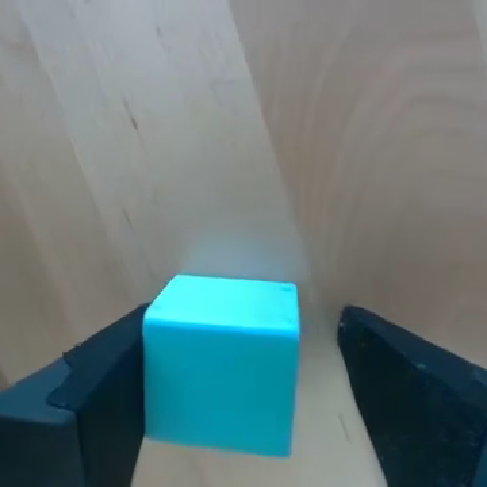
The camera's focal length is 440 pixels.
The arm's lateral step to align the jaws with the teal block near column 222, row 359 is 0.9 cm to the left.
